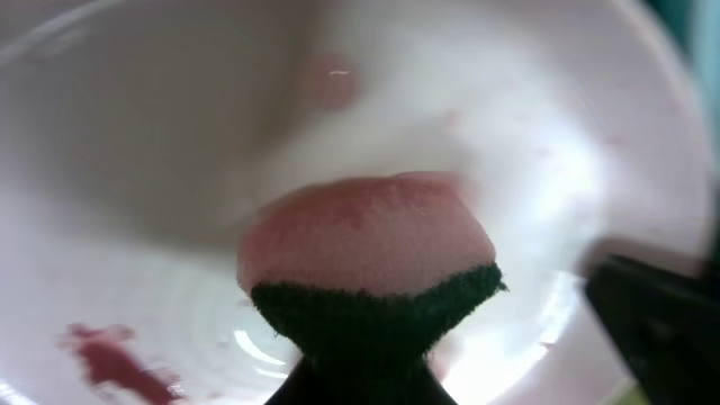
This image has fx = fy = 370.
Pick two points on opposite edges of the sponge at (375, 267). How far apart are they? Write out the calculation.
Physical size ≈ 4.7 cm
Edges: (293, 340), (457, 196)
Apparent size = √((457 - 293)² + (340 - 196)²) = 218 px
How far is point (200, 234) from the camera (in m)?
0.080
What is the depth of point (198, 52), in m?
0.061
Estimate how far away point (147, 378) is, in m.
0.105
